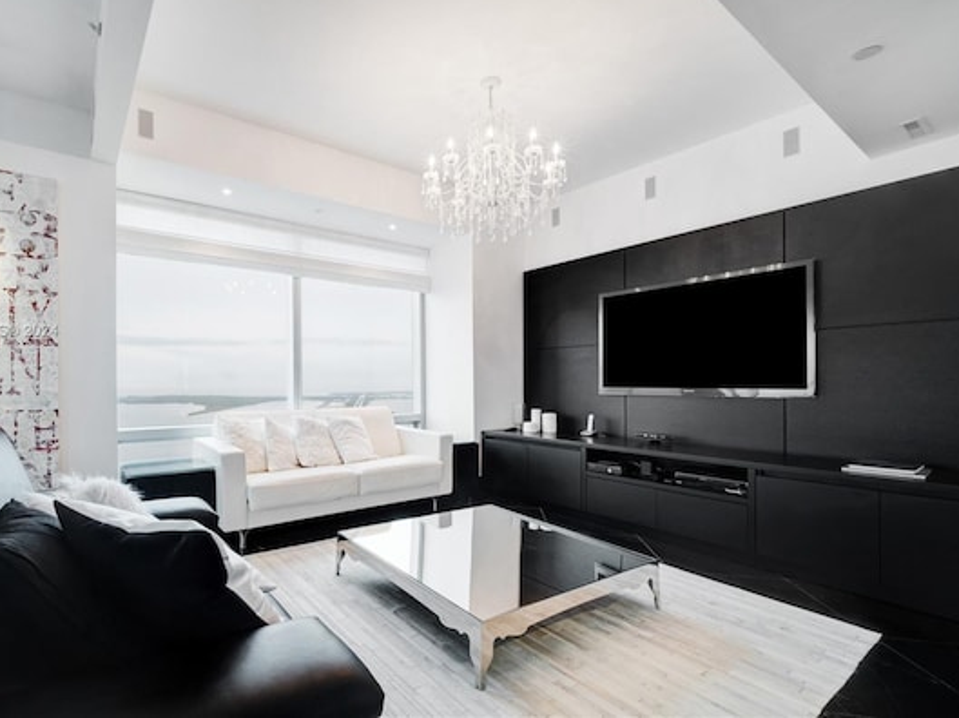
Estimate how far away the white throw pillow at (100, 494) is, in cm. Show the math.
Edge pixels: (53, 483), (144, 503)
Physical size ~ 33.1 cm
Apparent size = sqrt((144 - 53)**2 + (503 - 483)**2) = 93 px
Focal length ~ 510 px
Distance from the camera = focal length * physical size / apparent size = 510 * 33.1 / 93 = 181.5 cm
